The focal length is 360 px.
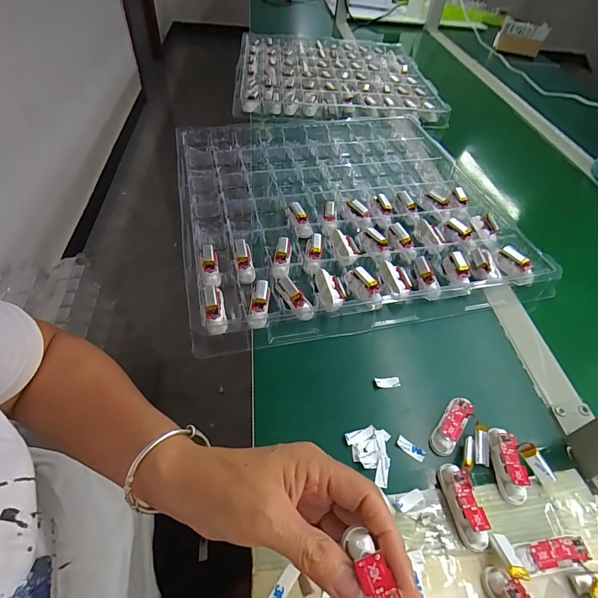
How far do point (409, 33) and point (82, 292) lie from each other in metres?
1.444

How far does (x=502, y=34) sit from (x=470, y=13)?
1.306 ft

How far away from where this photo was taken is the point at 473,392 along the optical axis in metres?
0.383

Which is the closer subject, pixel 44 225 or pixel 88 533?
pixel 88 533

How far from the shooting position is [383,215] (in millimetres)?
524

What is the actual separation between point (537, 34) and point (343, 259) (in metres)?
1.245

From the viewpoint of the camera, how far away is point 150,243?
63.84 inches

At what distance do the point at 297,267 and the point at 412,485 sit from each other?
27.4 centimetres

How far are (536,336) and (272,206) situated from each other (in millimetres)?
388

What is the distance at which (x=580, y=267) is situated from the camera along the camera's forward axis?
2.807 ft

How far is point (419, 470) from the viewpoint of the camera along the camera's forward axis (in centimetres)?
32.4

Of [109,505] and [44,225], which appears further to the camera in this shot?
[44,225]

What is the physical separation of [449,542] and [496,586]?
37 mm

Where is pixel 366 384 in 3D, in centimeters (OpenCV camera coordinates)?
(7.0, 8.8, 37.5)

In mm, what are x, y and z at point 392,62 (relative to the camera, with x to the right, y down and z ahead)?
(261, -660, 1011)

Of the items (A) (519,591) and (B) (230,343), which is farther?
(B) (230,343)

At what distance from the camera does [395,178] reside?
2.110ft

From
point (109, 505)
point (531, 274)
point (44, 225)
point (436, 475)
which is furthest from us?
point (44, 225)

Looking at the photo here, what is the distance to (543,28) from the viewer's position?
44.64 inches

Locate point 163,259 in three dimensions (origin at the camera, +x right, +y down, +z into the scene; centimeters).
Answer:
(-59.4, -17.4, 159.3)

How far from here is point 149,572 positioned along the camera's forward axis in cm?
36.0

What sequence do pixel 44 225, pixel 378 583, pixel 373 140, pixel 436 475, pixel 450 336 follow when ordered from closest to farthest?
pixel 378 583
pixel 436 475
pixel 450 336
pixel 373 140
pixel 44 225

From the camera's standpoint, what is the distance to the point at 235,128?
654mm
